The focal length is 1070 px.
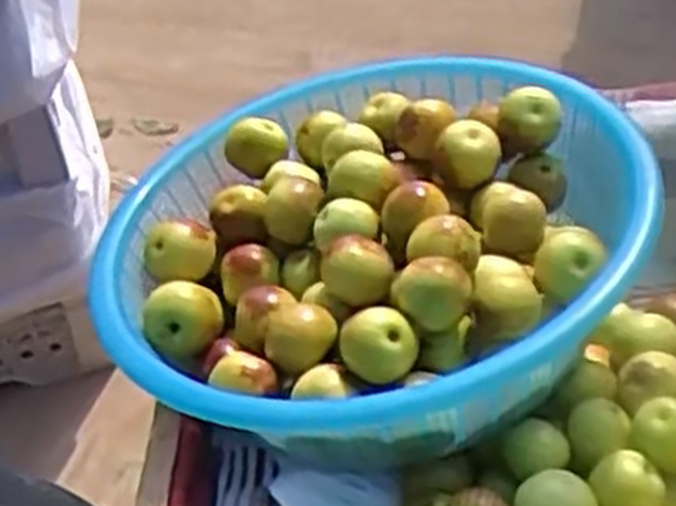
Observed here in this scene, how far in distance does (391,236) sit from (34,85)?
379mm

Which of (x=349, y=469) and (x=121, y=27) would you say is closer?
(x=349, y=469)

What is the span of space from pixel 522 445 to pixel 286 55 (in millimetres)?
879

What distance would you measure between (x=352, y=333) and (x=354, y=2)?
1032 millimetres

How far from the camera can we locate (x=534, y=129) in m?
0.554

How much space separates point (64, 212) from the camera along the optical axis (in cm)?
88.2

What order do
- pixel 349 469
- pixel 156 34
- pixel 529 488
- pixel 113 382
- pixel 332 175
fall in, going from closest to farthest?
pixel 529 488, pixel 349 469, pixel 332 175, pixel 113 382, pixel 156 34

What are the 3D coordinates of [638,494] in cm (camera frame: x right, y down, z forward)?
(13.3, 10.8, 47.2)

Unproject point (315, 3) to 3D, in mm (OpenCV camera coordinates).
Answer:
(-30, -342, 1463)

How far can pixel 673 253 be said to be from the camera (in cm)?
61.5

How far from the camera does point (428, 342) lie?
1.589 ft

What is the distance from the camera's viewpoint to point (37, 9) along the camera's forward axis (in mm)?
829

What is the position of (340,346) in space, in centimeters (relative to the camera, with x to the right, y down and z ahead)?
(0.1, 4.1, 47.2)

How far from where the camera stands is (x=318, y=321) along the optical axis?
49.9 cm

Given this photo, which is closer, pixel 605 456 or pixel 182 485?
pixel 605 456

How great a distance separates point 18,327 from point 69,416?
0.095 metres

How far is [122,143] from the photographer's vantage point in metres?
1.288

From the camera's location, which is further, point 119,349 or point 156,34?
point 156,34

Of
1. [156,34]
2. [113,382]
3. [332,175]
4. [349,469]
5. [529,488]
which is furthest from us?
[156,34]

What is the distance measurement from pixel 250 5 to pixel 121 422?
0.624 m

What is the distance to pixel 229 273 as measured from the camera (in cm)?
55.7

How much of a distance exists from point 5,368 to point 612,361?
650mm

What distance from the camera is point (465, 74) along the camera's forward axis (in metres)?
0.610
